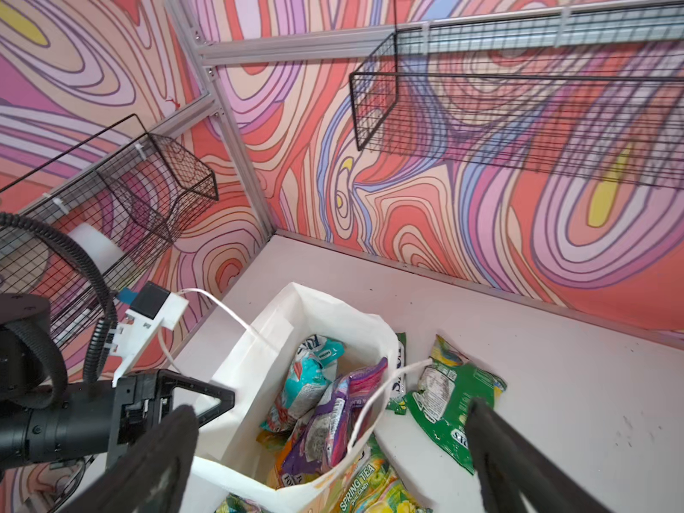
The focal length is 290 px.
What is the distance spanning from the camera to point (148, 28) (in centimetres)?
51.0

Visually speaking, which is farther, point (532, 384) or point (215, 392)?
point (532, 384)

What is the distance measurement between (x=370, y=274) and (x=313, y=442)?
1.421ft

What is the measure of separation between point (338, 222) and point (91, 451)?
62.7 centimetres

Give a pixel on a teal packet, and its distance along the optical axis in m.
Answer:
(310,377), 0.384 m

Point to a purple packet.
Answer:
(332, 426)

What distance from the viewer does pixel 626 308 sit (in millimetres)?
559

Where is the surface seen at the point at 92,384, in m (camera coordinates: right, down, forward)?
(-0.219, 0.105, 0.238)

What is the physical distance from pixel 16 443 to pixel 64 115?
0.46 meters

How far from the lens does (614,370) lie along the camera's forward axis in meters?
0.51

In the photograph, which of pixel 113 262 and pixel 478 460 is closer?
pixel 478 460

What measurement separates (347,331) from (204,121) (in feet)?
1.86

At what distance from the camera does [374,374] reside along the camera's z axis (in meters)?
0.32

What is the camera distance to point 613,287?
1.790 feet

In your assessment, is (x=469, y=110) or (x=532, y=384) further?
(x=532, y=384)

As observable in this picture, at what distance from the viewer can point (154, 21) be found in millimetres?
516

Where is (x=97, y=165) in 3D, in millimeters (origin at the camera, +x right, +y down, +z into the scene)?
(-418, -146, 464)

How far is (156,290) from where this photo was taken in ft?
0.93

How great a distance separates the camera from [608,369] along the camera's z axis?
51.2cm
